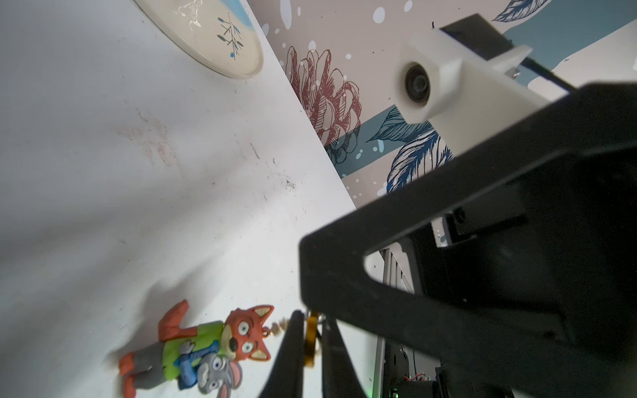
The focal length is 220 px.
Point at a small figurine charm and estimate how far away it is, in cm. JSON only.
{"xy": [195, 355], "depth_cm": 12.3}
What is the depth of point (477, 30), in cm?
10.7
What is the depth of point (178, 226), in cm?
17.5
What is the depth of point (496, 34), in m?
0.105
